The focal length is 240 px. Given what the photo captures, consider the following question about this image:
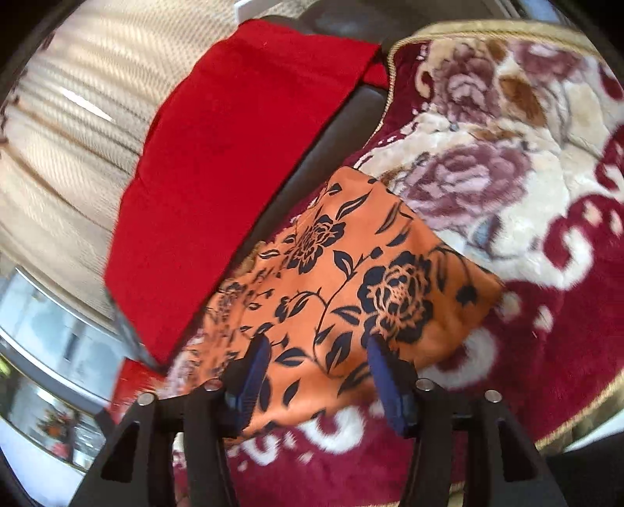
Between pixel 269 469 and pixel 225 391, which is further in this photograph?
pixel 269 469

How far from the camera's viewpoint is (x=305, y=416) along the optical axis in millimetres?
162

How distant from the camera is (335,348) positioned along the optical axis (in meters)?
0.179

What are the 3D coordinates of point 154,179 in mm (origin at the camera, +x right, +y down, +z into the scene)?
(-500, -291, 575)

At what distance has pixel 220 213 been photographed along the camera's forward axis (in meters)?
0.556

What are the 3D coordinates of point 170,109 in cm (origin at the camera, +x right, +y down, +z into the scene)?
(-43.6, -49.4, 49.1)

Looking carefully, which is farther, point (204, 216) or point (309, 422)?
point (204, 216)

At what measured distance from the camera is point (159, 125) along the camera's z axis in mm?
518

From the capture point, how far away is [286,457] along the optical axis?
0.189m

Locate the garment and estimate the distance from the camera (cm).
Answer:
(351, 281), 20.3 cm

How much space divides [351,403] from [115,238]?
3.305ft

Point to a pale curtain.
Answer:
[70, 129]

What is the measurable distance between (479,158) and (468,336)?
198 mm

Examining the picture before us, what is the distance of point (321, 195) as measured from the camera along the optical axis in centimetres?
32.2

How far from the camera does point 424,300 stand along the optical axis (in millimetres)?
142

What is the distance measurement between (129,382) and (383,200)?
3.069ft

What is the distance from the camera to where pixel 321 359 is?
7.15 inches

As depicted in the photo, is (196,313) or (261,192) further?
(196,313)

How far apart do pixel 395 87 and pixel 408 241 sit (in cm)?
41.1
